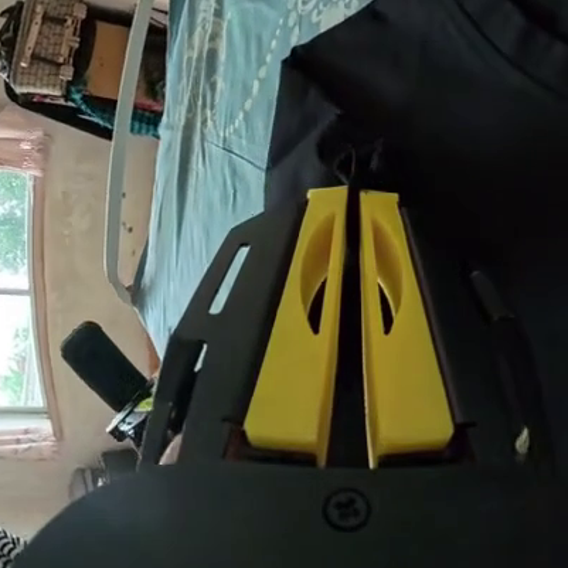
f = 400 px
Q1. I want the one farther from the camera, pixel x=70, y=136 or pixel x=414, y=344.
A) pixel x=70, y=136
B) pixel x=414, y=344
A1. A

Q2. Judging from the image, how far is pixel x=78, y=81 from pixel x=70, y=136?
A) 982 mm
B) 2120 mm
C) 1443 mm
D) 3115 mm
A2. A

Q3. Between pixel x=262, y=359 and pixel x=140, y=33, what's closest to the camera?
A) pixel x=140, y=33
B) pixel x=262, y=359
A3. B

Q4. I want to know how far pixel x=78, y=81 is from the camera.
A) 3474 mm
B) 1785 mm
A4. B

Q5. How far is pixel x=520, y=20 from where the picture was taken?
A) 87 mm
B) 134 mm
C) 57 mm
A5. B

